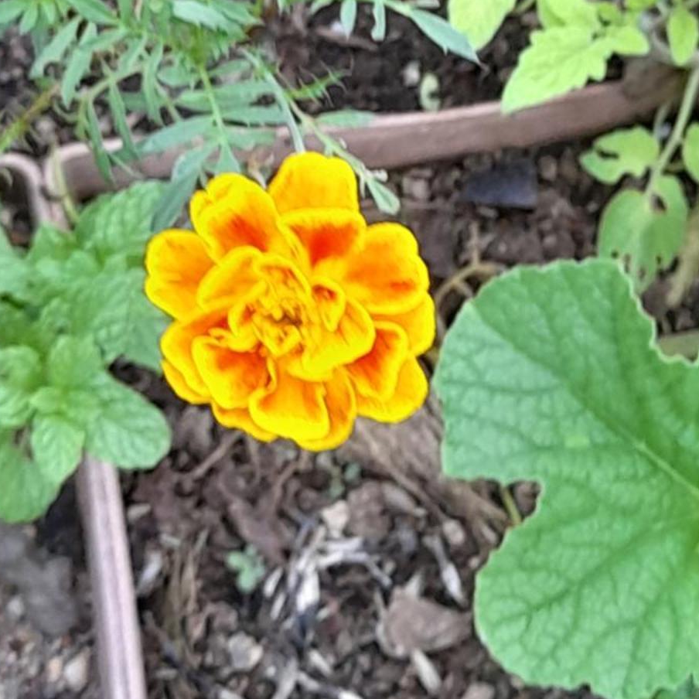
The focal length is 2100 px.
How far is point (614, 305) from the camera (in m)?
0.47
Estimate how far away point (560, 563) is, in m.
0.46
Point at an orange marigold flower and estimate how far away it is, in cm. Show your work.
Position in the image: (291, 306)
Edge pixels: (192, 213), (409, 411)
Span in the image = sqrt((409 - 192)**2 + (411 - 213)**2) = 294 px
Real span ~ 5.2 cm
Depth = focal length * real span / span in the image = 2100 * 5.2 / 294 = 37.1 cm
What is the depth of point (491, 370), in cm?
47.0
